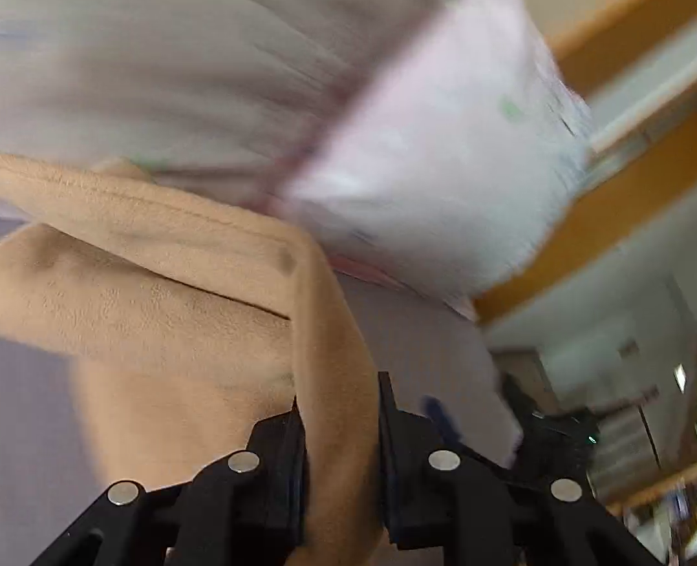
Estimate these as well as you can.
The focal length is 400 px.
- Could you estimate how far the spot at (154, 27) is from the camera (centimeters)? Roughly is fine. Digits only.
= 16
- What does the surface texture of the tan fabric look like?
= It looks soft and slightly fuzzy, like fleece.
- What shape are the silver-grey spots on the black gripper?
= They are round.
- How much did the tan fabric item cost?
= Can't tell from the photo.
